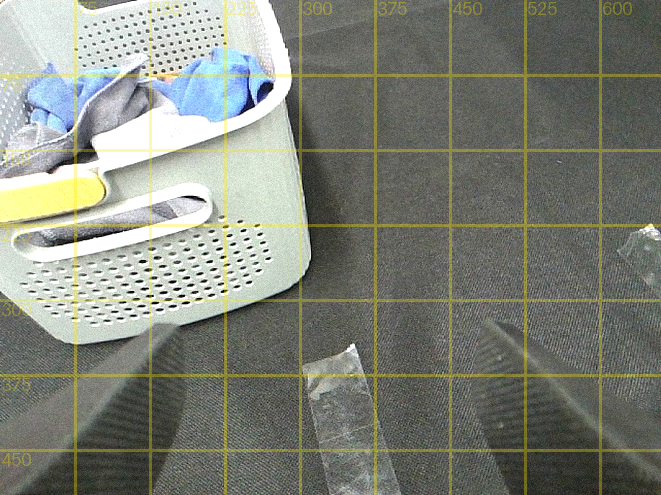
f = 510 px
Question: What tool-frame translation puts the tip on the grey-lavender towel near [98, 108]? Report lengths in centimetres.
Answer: Left by 18.8 cm, then up by 1.1 cm, then forward by 33.8 cm

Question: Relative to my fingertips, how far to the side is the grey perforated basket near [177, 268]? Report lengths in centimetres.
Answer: Left by 10.5 cm

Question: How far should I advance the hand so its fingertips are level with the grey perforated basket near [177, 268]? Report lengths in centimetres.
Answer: 23.1 cm

